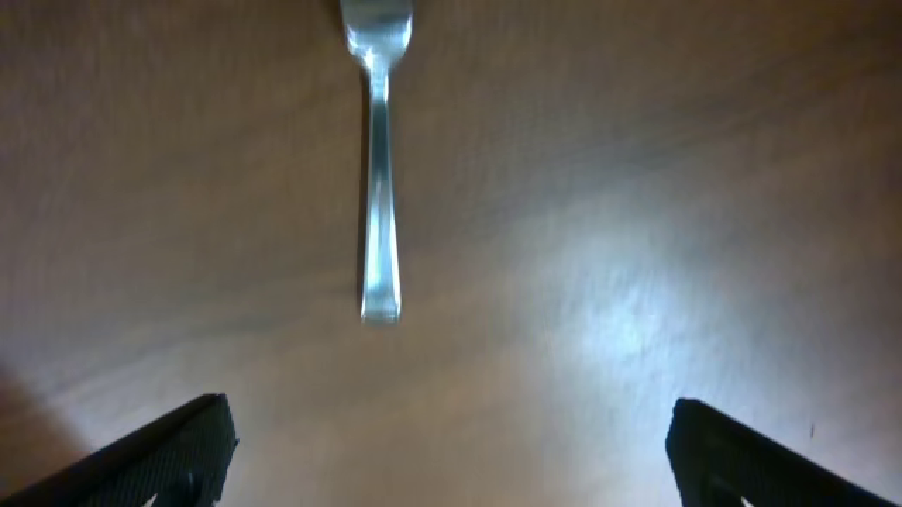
### is the fork @ (374, 37) left of the jaws
Answer yes or no.
Yes

### Along the approach axis only, how far from the fingertips to the fork @ (374, 37) (mm)? Reply in plain English.
The approach depth from the fingertips to the fork @ (374, 37) is about 130 mm.

### Looking at the wrist camera feed, what's the up/down separation between the fork @ (374, 37) and the gripper's pointing line (mm)? Reply in plain English.
Measured in the wrist cam image, the fork @ (374, 37)'s vertical distance from the end effector's aim line is 74 mm up.

